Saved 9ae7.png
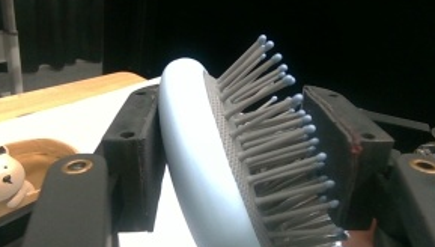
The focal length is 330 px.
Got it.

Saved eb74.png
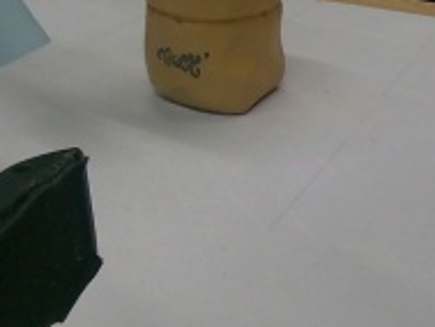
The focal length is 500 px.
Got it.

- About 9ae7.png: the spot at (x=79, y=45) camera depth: 2246 mm.
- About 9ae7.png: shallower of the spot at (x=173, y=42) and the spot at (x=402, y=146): The spot at (x=402, y=146).
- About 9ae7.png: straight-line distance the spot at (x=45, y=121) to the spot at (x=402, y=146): 409 mm.
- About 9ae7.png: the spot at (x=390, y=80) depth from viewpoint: 1050 mm.
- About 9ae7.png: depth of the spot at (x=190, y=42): 1489 mm.
